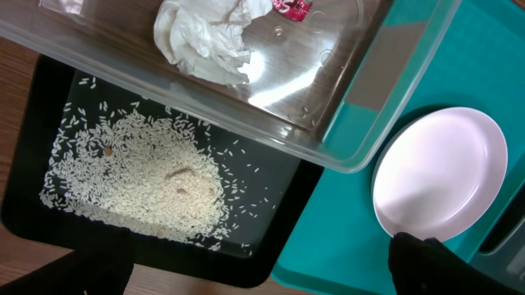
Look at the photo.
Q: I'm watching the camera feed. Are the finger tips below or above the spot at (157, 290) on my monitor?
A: The finger tips appear above the spot at (157, 290) in the image.
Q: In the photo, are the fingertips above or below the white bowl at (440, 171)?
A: In the photo, the fingertips are below the white bowl at (440, 171).
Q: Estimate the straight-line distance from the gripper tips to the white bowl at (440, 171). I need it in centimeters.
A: That's about 34.6 centimeters.
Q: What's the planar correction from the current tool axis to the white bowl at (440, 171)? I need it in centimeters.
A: The gripper should go 23.4 centimeters to the right and 10.9 centimeters down.
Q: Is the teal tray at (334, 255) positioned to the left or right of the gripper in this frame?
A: My answer: right.
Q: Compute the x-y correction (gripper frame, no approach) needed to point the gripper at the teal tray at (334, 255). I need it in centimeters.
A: The sideways and vertical offset from the gripper's axis to the teal tray at (334, 255) is 9.7 centimeters to the right and 22.0 centimeters down.
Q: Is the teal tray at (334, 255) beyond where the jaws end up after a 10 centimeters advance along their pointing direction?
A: yes
